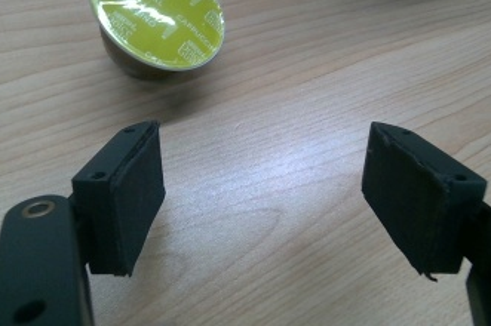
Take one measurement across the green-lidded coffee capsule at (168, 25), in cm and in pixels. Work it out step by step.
Actual size ~ 4.9 cm
Edges: (100, 25), (223, 25)
Apparent size = 223 - 100 = 123 px
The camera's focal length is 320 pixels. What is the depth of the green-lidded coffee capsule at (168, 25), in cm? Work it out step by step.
Distance from the camera = focal length * actual size / apparent size = 320 * 4.9 / 123 = 12.7 cm
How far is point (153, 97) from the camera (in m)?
0.143
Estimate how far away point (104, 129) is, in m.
0.131
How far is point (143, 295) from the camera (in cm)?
10.4
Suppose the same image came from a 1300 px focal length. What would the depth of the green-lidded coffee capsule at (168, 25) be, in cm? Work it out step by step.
Distance from the camera = focal length * actual size / apparent size = 1300 * 4.9 / 123 = 51.8 cm
